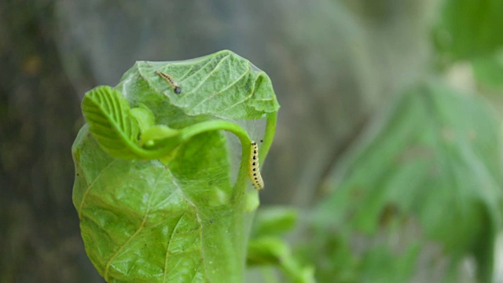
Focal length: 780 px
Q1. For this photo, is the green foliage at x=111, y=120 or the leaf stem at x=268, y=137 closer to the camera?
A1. the green foliage

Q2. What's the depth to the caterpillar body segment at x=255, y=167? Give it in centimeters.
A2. about 28.0 cm

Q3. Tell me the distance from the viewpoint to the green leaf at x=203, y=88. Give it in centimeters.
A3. about 26.3 cm

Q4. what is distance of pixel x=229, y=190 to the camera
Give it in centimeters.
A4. about 28.0 cm

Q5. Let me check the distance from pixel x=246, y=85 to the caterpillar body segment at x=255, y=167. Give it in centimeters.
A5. about 3.1 cm

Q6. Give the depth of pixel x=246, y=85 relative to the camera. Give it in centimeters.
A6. about 26.7 cm

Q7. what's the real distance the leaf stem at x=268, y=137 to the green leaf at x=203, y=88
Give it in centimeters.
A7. about 3.7 cm

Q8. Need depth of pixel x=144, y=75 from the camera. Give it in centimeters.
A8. about 26.3 cm

